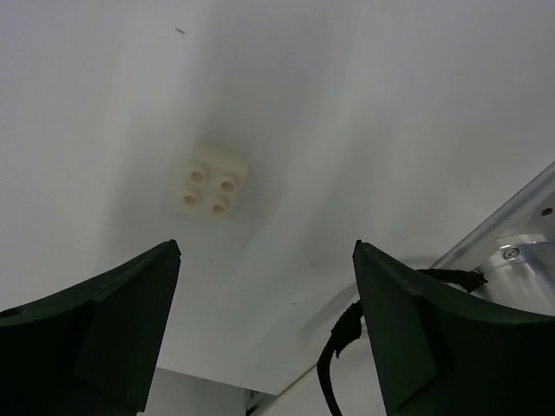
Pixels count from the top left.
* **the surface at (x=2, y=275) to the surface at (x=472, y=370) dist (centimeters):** 31
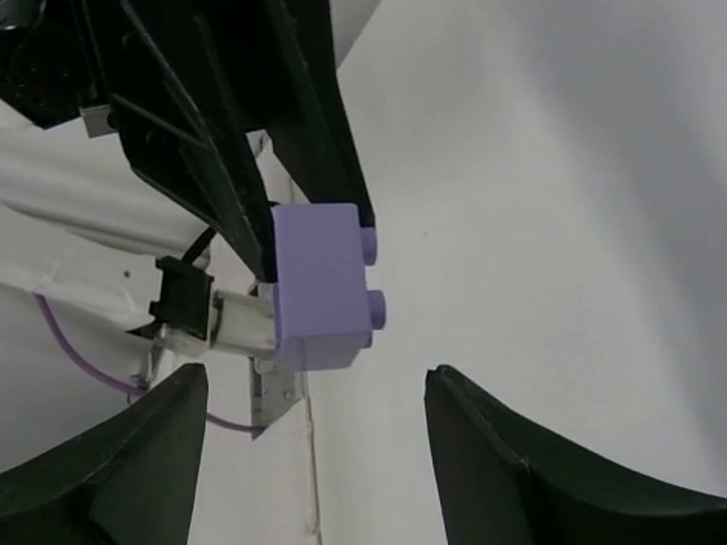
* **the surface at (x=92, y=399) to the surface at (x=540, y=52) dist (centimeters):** 133
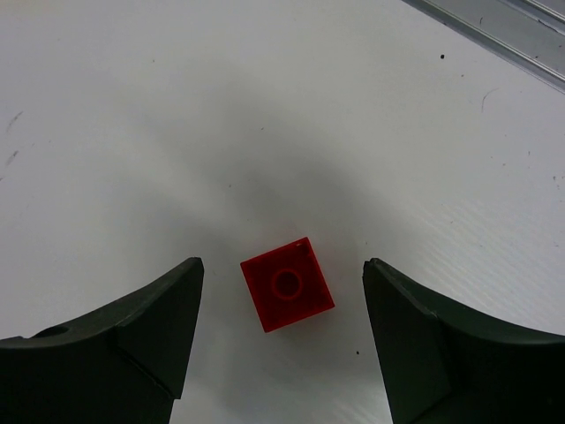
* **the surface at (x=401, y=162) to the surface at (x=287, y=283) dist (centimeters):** 8
